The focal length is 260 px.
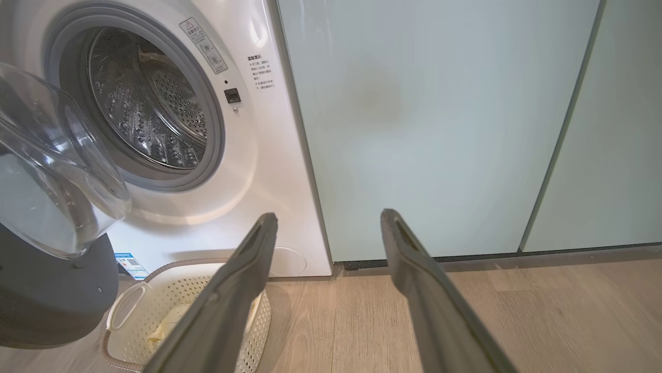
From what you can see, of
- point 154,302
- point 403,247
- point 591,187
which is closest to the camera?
point 403,247

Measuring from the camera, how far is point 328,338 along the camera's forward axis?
53.8 cm

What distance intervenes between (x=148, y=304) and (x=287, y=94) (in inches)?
21.59

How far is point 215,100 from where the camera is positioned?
0.423m

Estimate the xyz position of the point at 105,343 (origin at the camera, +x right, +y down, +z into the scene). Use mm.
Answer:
(-406, 287, 440)

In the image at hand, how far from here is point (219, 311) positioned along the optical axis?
65mm

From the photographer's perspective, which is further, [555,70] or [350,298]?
[350,298]

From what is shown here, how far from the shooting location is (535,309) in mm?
518

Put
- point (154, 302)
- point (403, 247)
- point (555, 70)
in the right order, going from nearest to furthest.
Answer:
1. point (403, 247)
2. point (555, 70)
3. point (154, 302)

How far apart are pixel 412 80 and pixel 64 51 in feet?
1.857

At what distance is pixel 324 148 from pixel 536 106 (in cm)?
33.7

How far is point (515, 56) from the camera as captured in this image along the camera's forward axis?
1.120 feet

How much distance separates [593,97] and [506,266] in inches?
16.64

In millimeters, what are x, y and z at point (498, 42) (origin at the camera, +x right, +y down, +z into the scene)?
(231, -195, 334)

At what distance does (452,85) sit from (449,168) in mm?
141

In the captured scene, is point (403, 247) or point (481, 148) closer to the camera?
point (403, 247)

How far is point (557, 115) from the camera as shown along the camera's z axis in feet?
1.251

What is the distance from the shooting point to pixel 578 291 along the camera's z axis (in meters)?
0.531

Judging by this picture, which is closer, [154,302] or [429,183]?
[429,183]

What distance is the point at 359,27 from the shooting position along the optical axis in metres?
0.336

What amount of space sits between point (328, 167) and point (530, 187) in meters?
0.373

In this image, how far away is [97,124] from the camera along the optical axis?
510 mm

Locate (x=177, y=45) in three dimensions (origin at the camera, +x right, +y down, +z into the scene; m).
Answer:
(-0.228, -0.212, 0.376)
